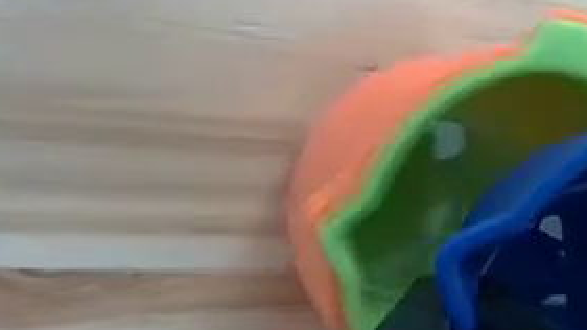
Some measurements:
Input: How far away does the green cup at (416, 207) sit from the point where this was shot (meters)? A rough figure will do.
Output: Estimated at 0.18m.
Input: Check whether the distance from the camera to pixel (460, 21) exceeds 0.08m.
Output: Yes.
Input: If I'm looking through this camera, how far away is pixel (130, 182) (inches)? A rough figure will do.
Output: Roughly 7in.
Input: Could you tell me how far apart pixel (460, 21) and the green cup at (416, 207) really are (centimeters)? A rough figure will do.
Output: My estimate is 5cm.
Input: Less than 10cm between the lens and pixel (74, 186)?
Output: No.
